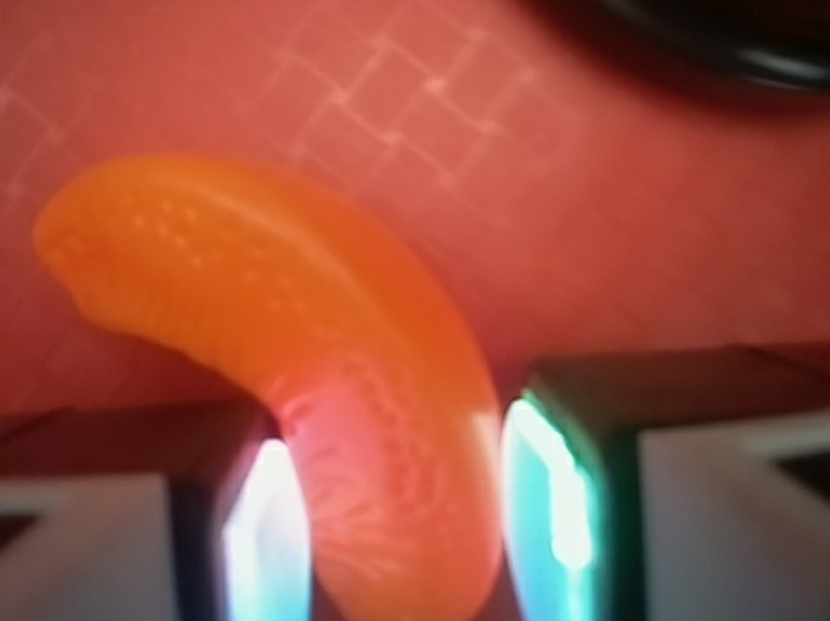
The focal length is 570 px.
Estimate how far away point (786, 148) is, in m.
0.081
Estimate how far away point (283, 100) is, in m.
0.075
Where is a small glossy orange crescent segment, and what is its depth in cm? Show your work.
Location: (309, 387)
Edge pixels: (139, 157), (496, 573)
Apparent span = sqrt((496 - 139)**2 + (573 - 157)**2) = 548 px
True span ~ 6.7 cm
Depth = focal length * true span / apparent span = 570 * 6.7 / 548 = 7.0 cm
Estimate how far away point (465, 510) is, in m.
0.067
